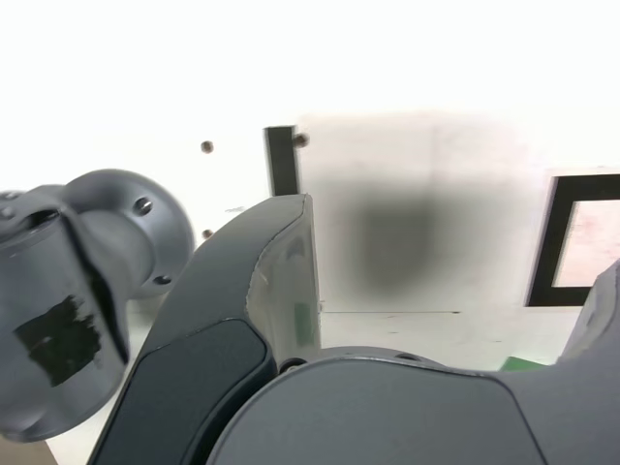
Need depth of the spot at pixel (474, 230) from the camera.
A. 27.0 centimeters
B. 39.3 centimeters
-> A
Which is nearer to the camera, would you say: the spot at pixel (363, 322) or the strip at (282, 159)?
A. the strip at (282, 159)
B. the spot at pixel (363, 322)
-> A
Determine whether the spot at pixel (476, 249) or the spot at pixel (302, 105) is closer to the camera.
A. the spot at pixel (476, 249)
B. the spot at pixel (302, 105)
-> B
From the camera's point of view, which is nearer: the spot at pixel (530, 358) or the spot at pixel (40, 270)?
A. the spot at pixel (40, 270)
B. the spot at pixel (530, 358)
-> A
For this image, determine the depth of the spot at pixel (47, 154).
A. 51.7 centimeters
B. 26.6 centimeters
C. 13.7 centimeters
D. 7.0 centimeters
-> B
